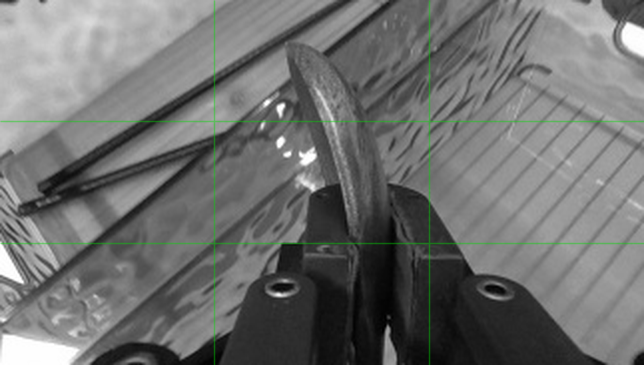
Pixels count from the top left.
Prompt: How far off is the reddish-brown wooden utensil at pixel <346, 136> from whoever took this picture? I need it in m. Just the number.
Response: 0.088

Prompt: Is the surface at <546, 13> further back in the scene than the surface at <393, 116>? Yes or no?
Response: Yes.

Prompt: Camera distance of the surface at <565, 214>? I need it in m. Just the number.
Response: 0.191

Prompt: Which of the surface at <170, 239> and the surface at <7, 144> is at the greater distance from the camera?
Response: surface at <7, 144>

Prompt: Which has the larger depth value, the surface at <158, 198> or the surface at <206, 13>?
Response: surface at <206, 13>

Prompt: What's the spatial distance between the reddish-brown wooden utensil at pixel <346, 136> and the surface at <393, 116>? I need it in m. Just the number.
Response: 0.077

